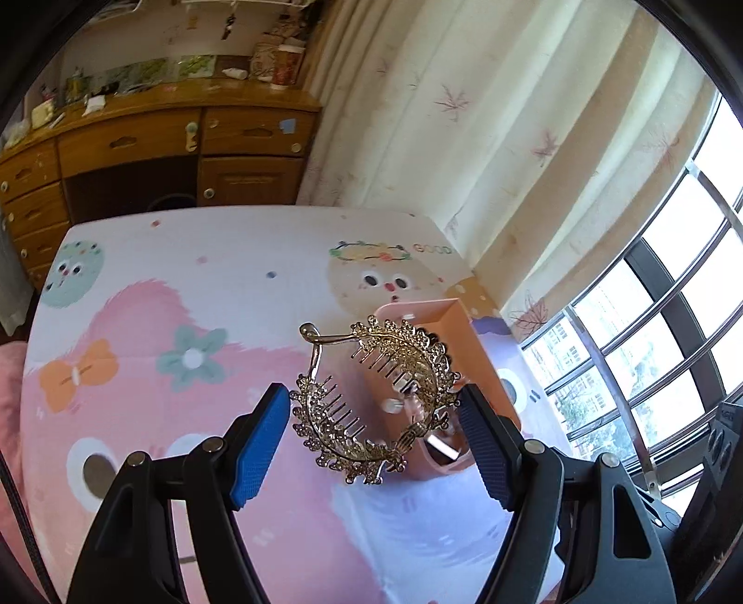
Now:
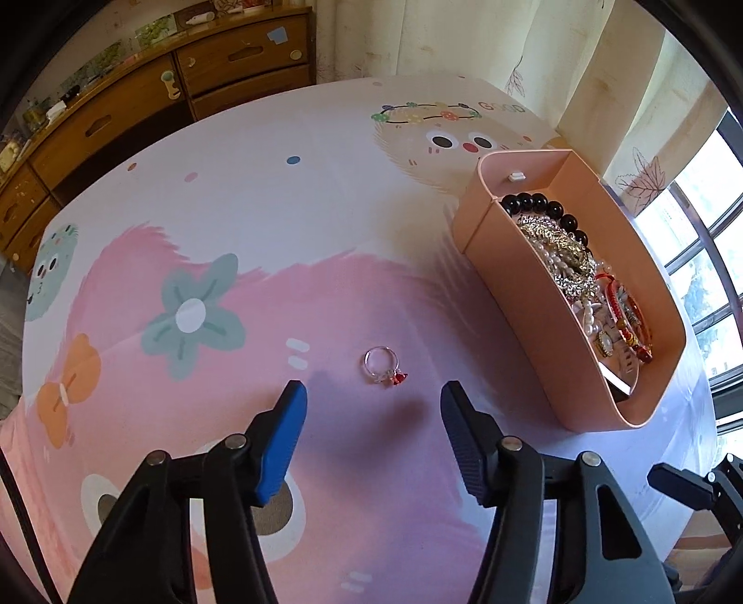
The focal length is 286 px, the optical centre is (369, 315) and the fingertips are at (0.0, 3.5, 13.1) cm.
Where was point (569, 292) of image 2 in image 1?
[421, 394]
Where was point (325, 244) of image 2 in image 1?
[280, 339]
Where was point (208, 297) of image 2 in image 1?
[205, 351]
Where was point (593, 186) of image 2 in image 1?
[465, 326]
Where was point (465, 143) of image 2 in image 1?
[387, 283]
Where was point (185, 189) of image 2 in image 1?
[197, 268]
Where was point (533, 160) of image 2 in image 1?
[424, 306]
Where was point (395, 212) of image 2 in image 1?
[325, 328]
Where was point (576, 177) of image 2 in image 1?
[456, 319]
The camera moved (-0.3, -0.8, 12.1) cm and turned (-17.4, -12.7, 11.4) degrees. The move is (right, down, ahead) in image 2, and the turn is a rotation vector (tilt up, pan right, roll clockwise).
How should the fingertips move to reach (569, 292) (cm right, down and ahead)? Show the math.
Match in image 1: (421, 394)
Lens distortion: too large to triangulate
Estimated depth ≈ 13.8 cm
Right of the camera ≈ 11.7 cm
Down from the camera ≈ -1.4 cm
Offset = (right, down, depth) - fingertips = (11.7, -1.4, 13.8) - (0.0, 3.5, 13.1) = (11.7, -4.9, 0.7) cm
Is that point where the fingertips would close? no
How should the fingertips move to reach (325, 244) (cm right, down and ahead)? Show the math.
Match in image 1: (280, 339)
Lens distortion: too large to triangulate
Estimated depth ≈ 16.3 cm
Right of the camera ≈ -2.6 cm
Down from the camera ≈ -4.2 cm
Offset = (right, down, depth) - fingertips = (-2.6, -4.2, 16.3) - (0.0, 3.5, 13.1) = (-2.6, -7.7, 3.2) cm
Is that point where the fingertips would close? no
